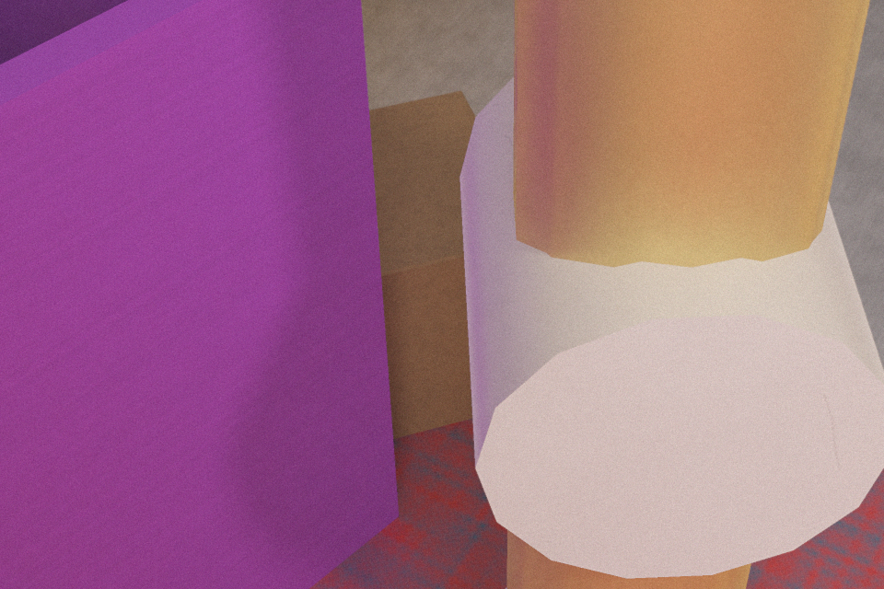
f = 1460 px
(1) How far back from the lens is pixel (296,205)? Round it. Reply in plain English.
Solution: Around 0.36 m.
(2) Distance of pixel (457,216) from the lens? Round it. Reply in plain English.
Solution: It's about 0.47 m away.
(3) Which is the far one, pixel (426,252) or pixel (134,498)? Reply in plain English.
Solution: Pixel (426,252) is deeper.
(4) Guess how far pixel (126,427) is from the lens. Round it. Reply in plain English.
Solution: 0.36 m from the camera.
